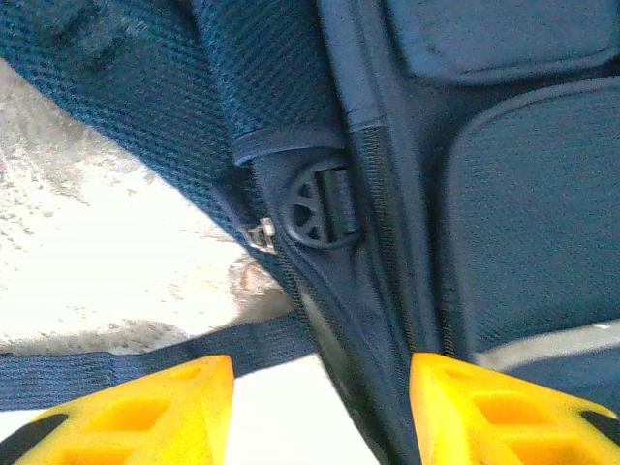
How far from the camera would you say the dark strap near (145,363) is? Measure in inches. A rough figure will do. Leave out the unit.
=> 6
What's the z-distance of the spot at (87,282) from the camera? Measure in inches. A rough figure will do. Leave out the unit.
=> 6
How much distance separates the camera from the spot at (124,81)? Measure in inches. A rough figure will do. Leave out the unit.
=> 6
Determine whether the spot at (532,135) is positioned at a distance of less than 2 in from the camera. (yes/no)
=> no
Estimate the true distance between the spot at (468,211) and the dark strap near (145,363). Measure in inches. A rough figure will do. Leave out the unit.
=> 6
Can you measure the spot at (454,133) to the spot at (376,405)? Measure in inches. A rough figure will do. Leave out the unit.
=> 4
What distance separates the spot at (274,107) from the camera? Measure in inches. A rough figure will do. Leave out the unit.
=> 5
